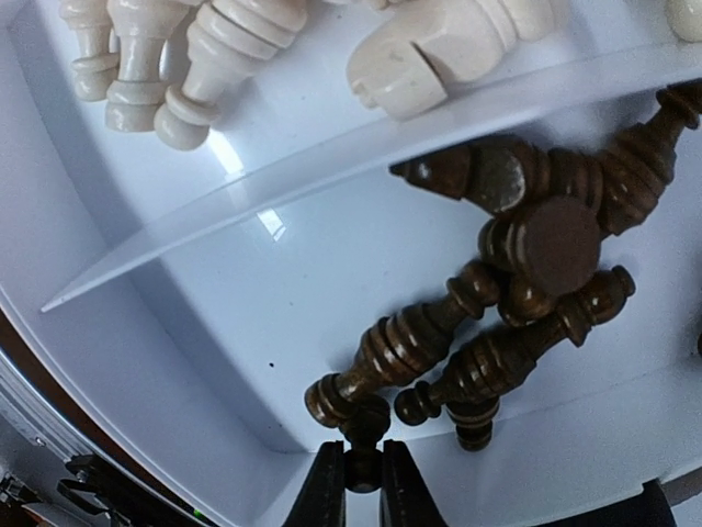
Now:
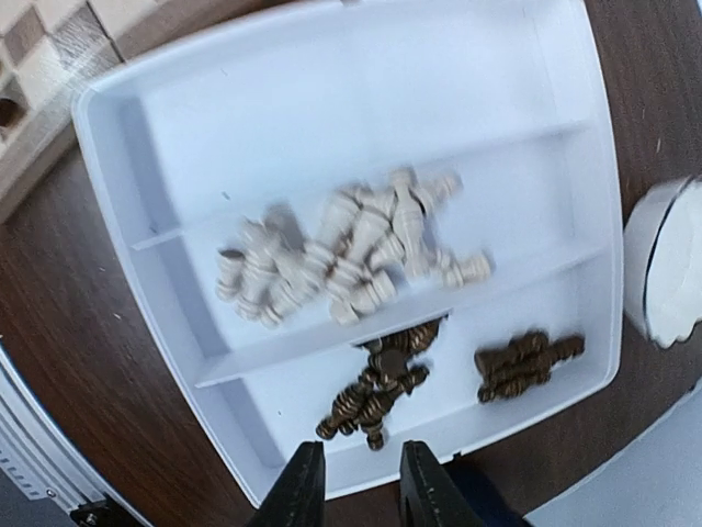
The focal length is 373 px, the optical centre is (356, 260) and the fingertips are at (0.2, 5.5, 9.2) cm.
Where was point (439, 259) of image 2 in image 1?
out of view
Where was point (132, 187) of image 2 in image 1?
out of view
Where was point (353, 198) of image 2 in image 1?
out of view
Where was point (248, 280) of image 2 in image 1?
[118, 22]
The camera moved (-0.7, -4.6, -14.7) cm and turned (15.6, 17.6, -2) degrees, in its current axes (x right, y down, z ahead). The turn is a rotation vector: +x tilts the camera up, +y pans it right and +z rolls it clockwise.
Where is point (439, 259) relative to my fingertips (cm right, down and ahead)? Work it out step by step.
Same point in image 1: out of view, so can't triangulate
Depth by eye ~ 20.5 cm
Right of the camera = (x - centre x) * depth / focal length = (439 - 356) * 20.5 / 373 = 4.6 cm
Down from the camera = (y - centre y) * depth / focal length = (259 - 260) * 20.5 / 373 = -0.1 cm
Offset = (right, down, depth) - fingertips = (4.6, -0.1, 20.5) - (0.2, 5.5, 9.2) = (4.4, -5.6, 11.3) cm
Is that point where the fingertips would close? no
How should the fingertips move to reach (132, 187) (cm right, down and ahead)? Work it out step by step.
Same point in image 1: out of view, so can't triangulate
Depth by eye ~ 17.1 cm
Right of the camera ~ -12.0 cm
Down from the camera ~ -3.9 cm
Offset = (right, down, depth) - fingertips = (-12.0, -3.9, 17.1) - (0.2, 5.5, 9.2) = (-12.2, -9.4, 7.9) cm
Is that point where the fingertips would close? no
